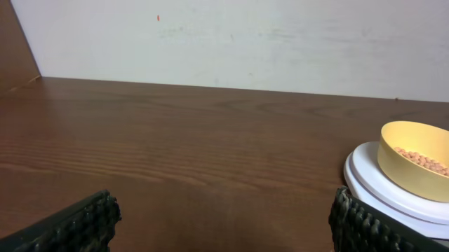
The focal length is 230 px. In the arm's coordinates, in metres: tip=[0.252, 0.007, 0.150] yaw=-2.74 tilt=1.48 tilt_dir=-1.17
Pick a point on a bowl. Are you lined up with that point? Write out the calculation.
Bowl: pixel (414, 168)
Spot straight below the gripper: below the picture
Error right in the picture ≈ 0.210 m
Error up in the picture ≈ 0.125 m
Picture right, in the arm's axes = (cos(yaw), sin(yaw)) = (cos(-2.74), sin(-2.74)) = (-0.920, -0.391)
Picture up, in the arm's axes = (-sin(yaw), cos(yaw)) = (0.391, -0.920)
Move = error right * picture right + error up * picture up = 0.210 * (-0.920, -0.391) + 0.125 * (0.391, -0.920) = (-0.144, -0.197) m
New position = tip + move = (0.252, 0.007) + (-0.144, -0.197) = (0.108, -0.190) m
Length of the move = sqrt((-0.144)^2 + (-0.197)^2) = 0.244 m
Lined up (within 0.02 m)? 0.244 >= 0.02, so no
